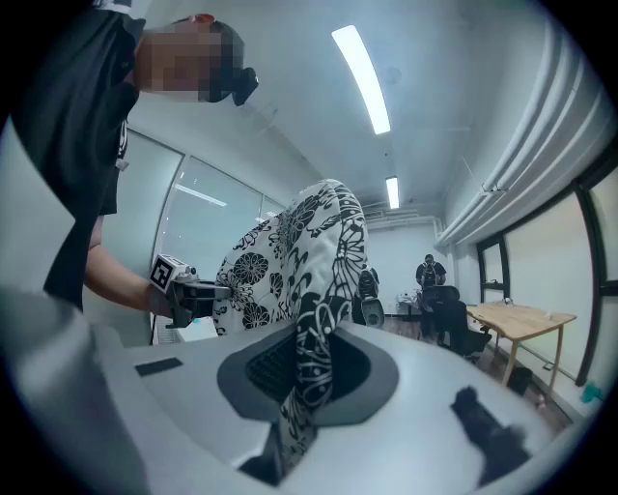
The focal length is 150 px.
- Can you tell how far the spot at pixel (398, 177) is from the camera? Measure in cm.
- approximately 289.6 cm
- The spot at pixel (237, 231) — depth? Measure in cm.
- approximately 173.4 cm
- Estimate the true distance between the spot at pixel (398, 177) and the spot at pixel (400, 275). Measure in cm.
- approximately 271.1 cm
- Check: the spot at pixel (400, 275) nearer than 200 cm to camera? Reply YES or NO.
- NO
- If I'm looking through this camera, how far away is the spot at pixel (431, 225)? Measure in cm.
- approximately 358.9 cm
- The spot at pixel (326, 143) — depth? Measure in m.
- approximately 2.370 m
